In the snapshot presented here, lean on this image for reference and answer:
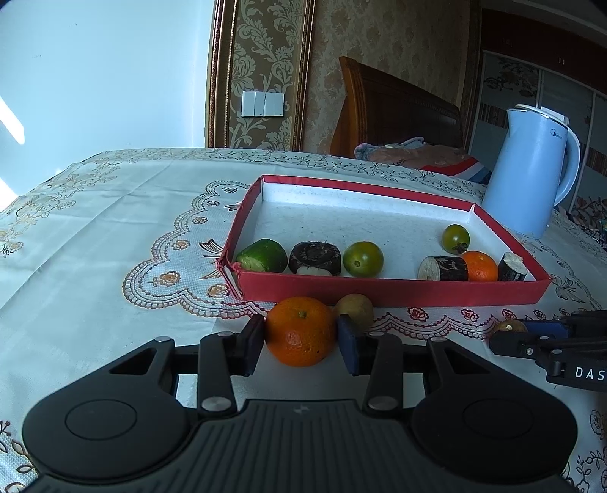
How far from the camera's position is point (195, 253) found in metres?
0.249

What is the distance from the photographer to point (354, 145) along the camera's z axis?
3.880 ft

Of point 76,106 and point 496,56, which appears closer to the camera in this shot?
point 76,106

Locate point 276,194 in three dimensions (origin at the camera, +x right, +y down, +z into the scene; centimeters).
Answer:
(-3.0, -7.2, 35.1)

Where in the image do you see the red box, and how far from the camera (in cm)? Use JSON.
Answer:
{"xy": [395, 294], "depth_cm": 20.1}

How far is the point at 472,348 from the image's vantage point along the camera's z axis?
0.179m

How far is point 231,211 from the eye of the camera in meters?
0.332

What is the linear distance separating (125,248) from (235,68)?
2.539ft

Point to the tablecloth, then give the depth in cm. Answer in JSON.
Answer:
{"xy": [114, 247], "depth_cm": 24.2}

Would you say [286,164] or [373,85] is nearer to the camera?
[286,164]

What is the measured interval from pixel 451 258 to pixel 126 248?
303mm

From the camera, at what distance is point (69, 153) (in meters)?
0.582

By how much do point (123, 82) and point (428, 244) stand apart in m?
0.866

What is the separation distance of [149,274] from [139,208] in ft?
0.480

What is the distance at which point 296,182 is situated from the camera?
346 millimetres

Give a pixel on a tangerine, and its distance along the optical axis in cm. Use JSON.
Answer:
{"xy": [300, 330], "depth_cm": 13.7}

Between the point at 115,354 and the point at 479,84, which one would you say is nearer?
the point at 115,354

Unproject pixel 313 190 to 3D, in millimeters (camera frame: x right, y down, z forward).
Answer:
(16, -77, 352)

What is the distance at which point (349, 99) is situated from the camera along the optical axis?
1115mm

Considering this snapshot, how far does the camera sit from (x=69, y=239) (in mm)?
242
